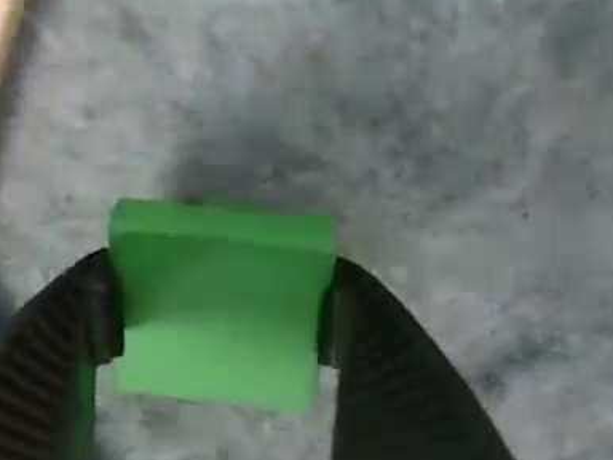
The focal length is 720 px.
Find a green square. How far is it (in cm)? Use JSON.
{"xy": [221, 301], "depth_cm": 12.1}
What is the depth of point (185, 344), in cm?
12.7
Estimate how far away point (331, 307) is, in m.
0.12
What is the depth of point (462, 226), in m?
0.13
